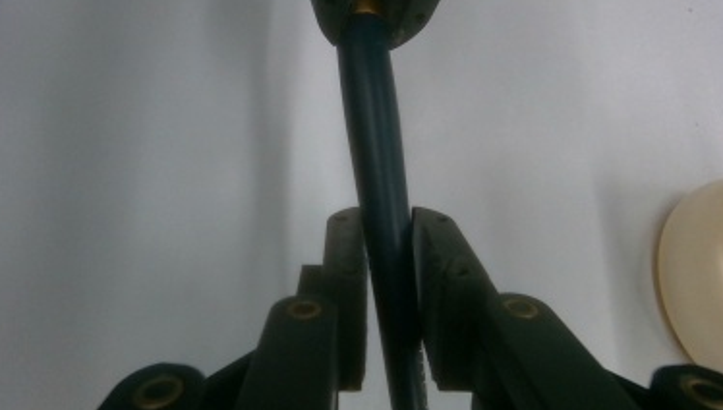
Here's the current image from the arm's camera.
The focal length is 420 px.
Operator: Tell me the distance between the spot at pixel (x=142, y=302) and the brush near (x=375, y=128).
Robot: The distance of the spot at pixel (x=142, y=302) from the brush near (x=375, y=128) is about 87 mm.
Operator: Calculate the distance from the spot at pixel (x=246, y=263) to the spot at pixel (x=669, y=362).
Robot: The 3D distance between the spot at pixel (x=246, y=263) and the spot at pixel (x=669, y=362) comes to 199 mm.
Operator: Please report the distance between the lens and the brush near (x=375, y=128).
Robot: The brush near (x=375, y=128) sits 82 mm from the camera.
